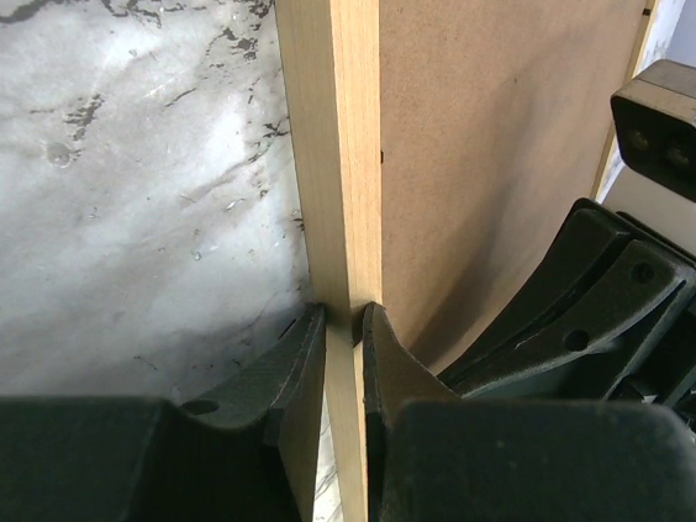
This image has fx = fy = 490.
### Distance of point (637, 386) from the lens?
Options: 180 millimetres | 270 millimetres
180 millimetres

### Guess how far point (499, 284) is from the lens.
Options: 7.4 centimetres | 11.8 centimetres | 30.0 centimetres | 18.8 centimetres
30.0 centimetres

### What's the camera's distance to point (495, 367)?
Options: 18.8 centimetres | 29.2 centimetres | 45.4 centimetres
18.8 centimetres

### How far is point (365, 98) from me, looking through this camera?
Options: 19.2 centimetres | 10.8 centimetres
10.8 centimetres

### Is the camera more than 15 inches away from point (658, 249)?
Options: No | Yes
No

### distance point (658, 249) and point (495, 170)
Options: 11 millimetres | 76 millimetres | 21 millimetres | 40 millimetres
76 millimetres

